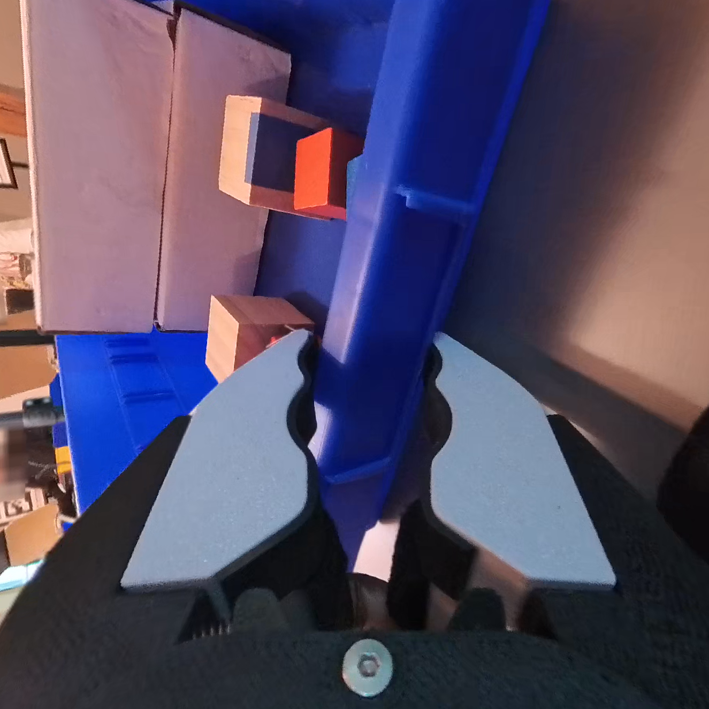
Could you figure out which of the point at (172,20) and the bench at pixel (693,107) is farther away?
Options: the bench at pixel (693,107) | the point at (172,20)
the point at (172,20)
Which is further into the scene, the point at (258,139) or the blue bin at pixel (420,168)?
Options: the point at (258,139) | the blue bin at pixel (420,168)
the point at (258,139)
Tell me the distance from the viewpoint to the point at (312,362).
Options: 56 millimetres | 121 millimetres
121 millimetres
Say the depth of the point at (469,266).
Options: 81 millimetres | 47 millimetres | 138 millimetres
138 millimetres
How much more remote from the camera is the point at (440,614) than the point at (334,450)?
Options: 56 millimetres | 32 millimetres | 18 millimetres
32 millimetres
